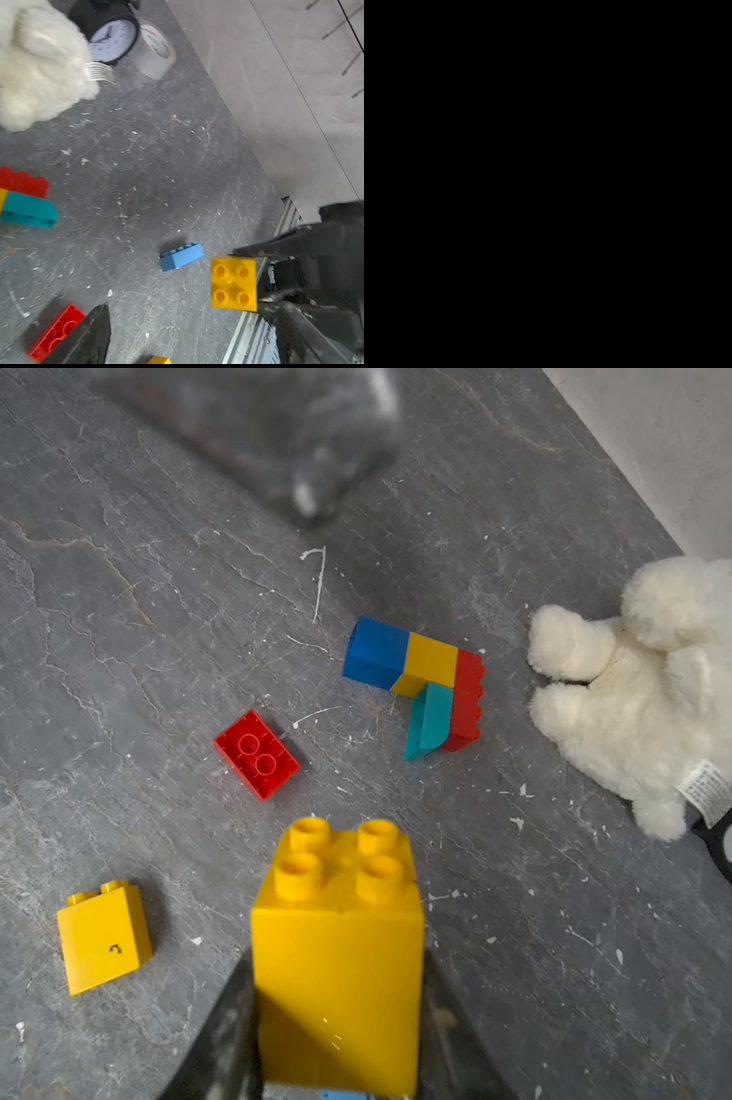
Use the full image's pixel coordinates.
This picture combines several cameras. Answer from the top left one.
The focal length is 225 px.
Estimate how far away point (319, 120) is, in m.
0.63
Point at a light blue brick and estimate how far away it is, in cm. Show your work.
Position in the image: (181, 256)
Edge pixels: (161, 264), (203, 249)
Size in pixels = √((203 - 161)² + (264 - 249)²) = 45 px
Real size ≈ 6.9 cm
Depth = focal length × real size / size in pixels = 225 × 6.9 / 45 = 34.5 cm
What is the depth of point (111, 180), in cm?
33.2
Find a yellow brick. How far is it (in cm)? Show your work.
Position in the image: (233, 281)
Edge pixels: (210, 283), (256, 283)
Size in pixels = 256 - 210 = 46 px
Real size ≈ 3.0 cm
Depth = focal length × real size / size in pixels = 225 × 3.0 / 46 = 14.7 cm
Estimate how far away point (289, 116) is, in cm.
66.2
